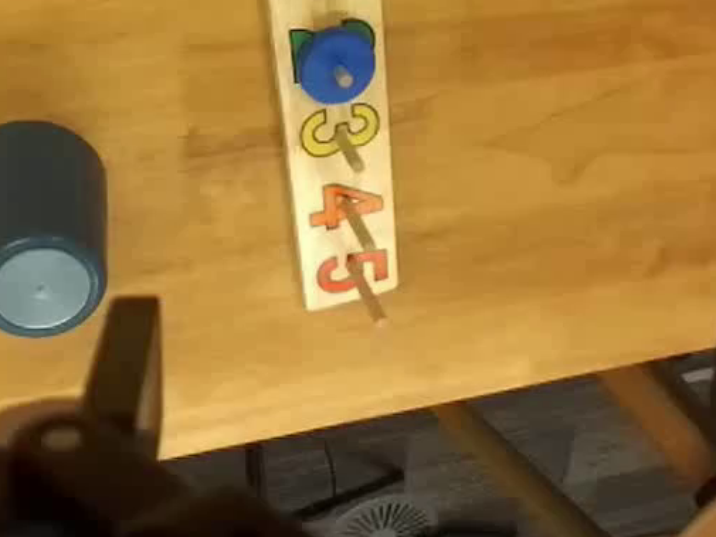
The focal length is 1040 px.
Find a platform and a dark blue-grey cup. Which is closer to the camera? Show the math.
Platform: at (321, 167), depth: about 53.3 cm
Dark blue-grey cup: at (30, 200), depth: about 45.1 cm
Comparison: 45.1 < 53.3
Answer: dark blue-grey cup
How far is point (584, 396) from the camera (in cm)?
189.9
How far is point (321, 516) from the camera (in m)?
1.846
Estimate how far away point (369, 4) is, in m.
0.490
